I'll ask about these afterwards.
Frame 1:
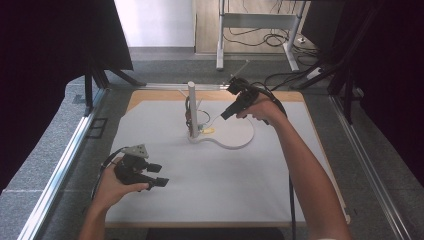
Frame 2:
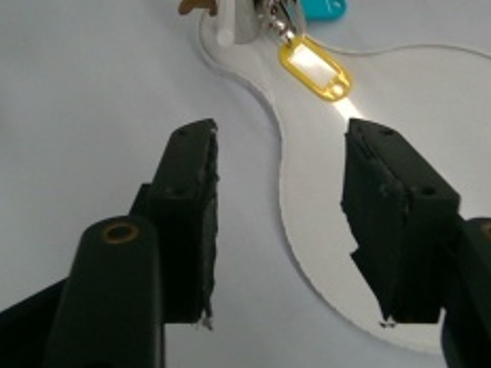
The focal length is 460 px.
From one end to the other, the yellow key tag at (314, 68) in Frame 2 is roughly 5 centimetres.
